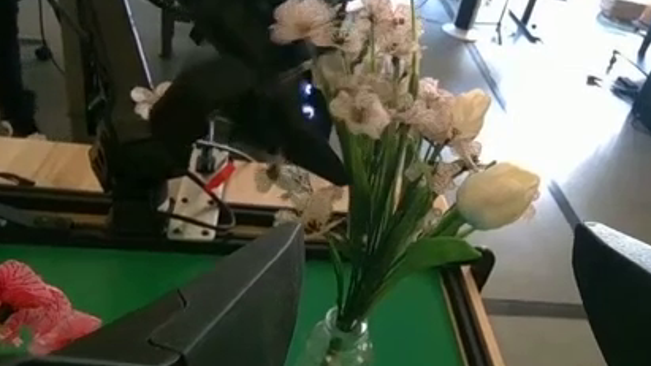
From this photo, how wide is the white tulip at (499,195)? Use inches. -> 1.2 in
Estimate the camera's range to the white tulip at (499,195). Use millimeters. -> 272 mm
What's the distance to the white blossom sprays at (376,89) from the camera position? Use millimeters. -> 309 mm
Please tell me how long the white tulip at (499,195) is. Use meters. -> 0.047 m
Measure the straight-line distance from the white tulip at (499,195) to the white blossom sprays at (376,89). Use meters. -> 0.098 m
